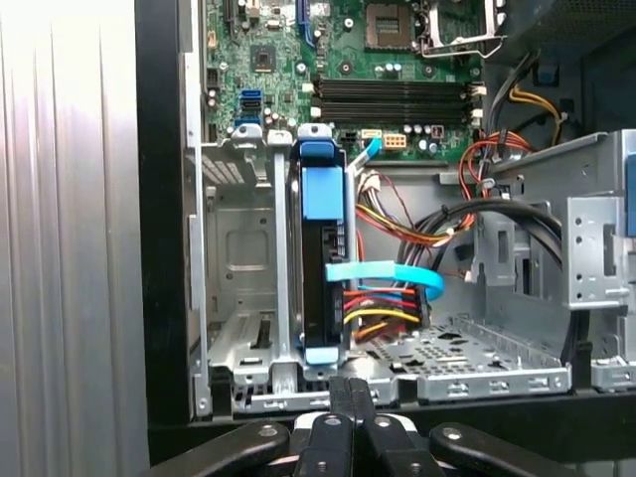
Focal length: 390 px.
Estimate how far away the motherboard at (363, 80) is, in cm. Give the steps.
Actual span ≈ 24.9 cm
Opposite edges: (205, 80), (479, 80)
Span in pixels = 479 - 205 = 274 px
Distance = focal length * actual span / span in pixels = 390 * 24.9 / 274 = 35.4 cm
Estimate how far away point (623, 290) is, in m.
0.22
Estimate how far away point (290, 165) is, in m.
0.21
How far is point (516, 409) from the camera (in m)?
0.20
